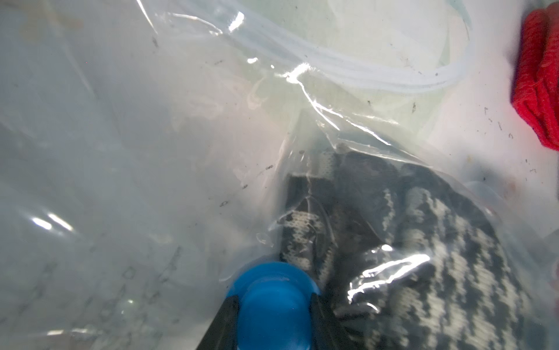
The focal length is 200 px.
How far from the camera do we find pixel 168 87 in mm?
88

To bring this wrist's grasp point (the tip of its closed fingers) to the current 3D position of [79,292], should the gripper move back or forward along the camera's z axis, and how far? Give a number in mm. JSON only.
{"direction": "back", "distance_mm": 18}

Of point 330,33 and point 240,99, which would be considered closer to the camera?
point 240,99

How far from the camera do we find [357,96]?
0.129 meters

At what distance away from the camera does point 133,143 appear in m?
0.084

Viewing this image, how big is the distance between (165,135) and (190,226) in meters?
0.040

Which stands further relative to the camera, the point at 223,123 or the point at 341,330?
the point at 223,123

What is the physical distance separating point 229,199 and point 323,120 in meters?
0.071

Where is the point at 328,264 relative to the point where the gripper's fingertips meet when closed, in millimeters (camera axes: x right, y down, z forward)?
(29, -11, 10)

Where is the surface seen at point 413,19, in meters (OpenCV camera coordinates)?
(0.106, -0.118, 0.149)

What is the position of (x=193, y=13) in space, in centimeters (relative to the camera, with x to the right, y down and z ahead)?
(-3.8, -7.5, 9.2)

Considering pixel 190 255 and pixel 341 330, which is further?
pixel 190 255

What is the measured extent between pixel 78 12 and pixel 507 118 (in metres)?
0.343

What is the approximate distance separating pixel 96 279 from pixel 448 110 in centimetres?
25.5

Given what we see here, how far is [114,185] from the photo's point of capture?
0.081 m

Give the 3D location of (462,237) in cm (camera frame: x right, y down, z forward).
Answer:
(10.6, 2.7, 11.0)

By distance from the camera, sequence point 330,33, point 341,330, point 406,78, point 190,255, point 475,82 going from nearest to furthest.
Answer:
point 341,330, point 190,255, point 330,33, point 406,78, point 475,82

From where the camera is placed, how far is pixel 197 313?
0.093m

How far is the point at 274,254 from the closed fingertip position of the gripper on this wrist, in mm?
19

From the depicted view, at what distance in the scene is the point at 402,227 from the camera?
0.105m

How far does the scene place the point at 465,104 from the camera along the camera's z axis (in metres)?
0.176

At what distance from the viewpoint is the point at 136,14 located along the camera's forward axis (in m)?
0.083

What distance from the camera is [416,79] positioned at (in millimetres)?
151

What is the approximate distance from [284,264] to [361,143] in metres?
0.087

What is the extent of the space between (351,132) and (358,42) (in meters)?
0.057

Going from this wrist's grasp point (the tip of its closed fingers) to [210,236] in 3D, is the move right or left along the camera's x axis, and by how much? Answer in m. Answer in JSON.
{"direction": "left", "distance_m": 0.031}

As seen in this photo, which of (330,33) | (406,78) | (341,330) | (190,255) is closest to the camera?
(341,330)
